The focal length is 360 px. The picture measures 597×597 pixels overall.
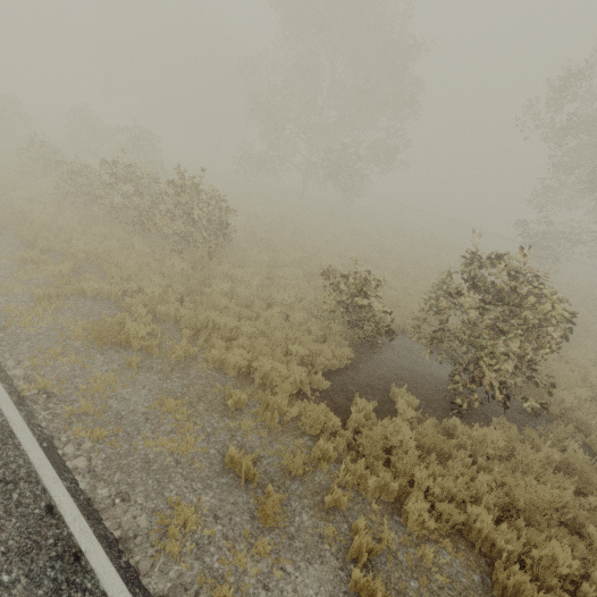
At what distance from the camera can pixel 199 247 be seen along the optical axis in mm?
12645

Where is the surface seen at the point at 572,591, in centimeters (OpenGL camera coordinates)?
(384, -412, -542)

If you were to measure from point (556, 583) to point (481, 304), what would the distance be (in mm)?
4946

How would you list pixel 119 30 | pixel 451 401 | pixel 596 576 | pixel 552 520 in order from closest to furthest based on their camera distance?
pixel 596 576, pixel 552 520, pixel 451 401, pixel 119 30

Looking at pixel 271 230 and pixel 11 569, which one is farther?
pixel 271 230

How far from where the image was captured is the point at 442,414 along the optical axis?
8.50m

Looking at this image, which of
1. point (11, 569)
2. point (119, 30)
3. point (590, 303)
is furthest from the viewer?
point (119, 30)

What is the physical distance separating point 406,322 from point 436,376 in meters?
2.47

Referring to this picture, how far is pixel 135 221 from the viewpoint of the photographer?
13304 mm

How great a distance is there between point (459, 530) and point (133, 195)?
1394 centimetres

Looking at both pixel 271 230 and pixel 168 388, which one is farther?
pixel 271 230

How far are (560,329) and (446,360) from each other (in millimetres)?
3362

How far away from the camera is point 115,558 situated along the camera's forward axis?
3.90m

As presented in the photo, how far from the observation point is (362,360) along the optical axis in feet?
32.3

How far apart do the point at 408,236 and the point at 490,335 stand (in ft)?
62.2

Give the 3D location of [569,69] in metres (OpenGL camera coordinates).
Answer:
(12.30, 10.46, -17.01)

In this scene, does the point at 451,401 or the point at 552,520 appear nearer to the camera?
the point at 552,520

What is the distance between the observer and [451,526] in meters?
5.81

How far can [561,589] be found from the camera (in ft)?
16.7

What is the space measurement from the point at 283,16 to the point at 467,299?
2557 centimetres

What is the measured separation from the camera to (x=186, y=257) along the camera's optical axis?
12.2 m
